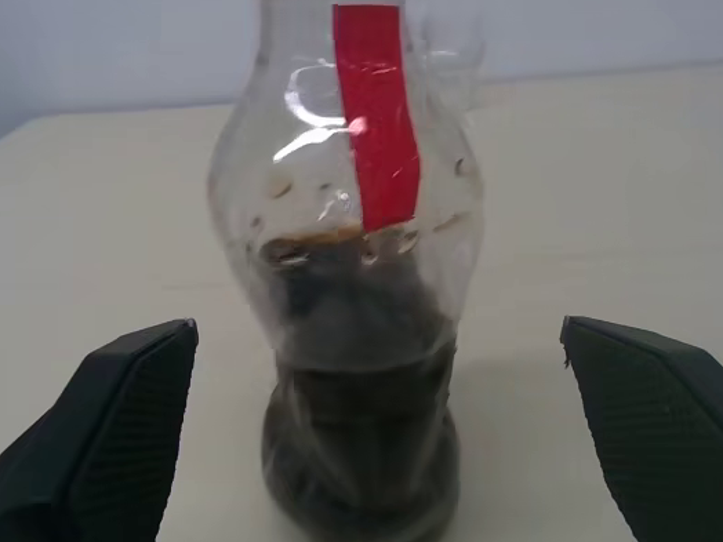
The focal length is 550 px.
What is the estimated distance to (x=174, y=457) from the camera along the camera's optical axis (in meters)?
0.085

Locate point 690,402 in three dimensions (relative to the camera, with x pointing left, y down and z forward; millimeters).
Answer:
(-41, 16, 69)

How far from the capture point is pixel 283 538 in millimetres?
171

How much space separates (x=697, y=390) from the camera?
69mm

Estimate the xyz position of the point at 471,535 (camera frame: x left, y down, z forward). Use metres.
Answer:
(-0.034, 0.081, 0.167)

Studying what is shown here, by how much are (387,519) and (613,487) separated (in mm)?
80

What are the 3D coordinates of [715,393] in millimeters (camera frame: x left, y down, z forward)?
(-44, 15, 68)

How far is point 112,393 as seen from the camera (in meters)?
0.068

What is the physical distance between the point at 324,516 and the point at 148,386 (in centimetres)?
9.5

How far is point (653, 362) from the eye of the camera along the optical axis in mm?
77

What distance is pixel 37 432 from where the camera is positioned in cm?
6.2

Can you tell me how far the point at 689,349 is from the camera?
0.076 m

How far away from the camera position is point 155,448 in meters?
0.077

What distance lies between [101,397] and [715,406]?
7.5 cm

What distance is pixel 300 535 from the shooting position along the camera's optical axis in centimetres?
17.3
